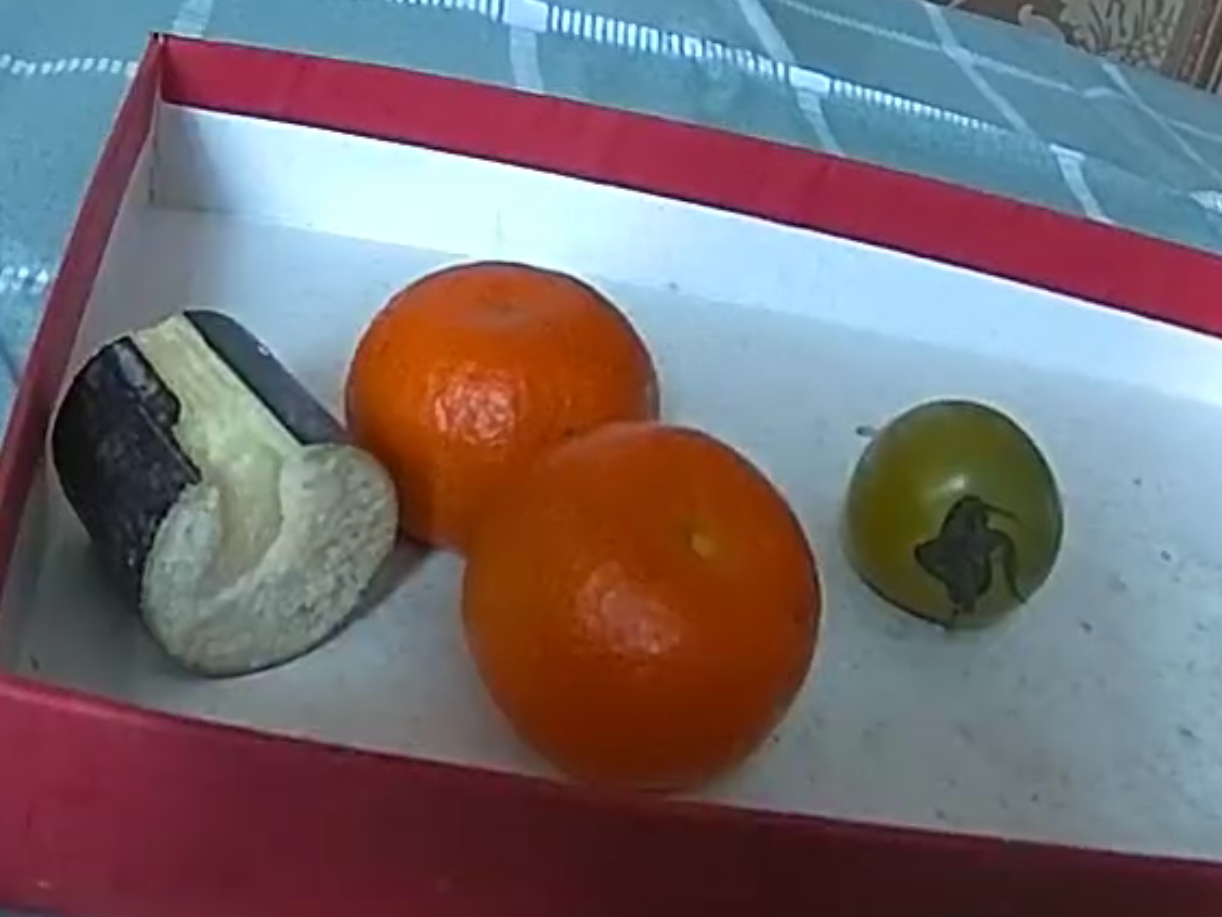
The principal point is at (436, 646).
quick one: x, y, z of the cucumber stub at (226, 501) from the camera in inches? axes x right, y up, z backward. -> (-0.7, 0.2, -7.4)
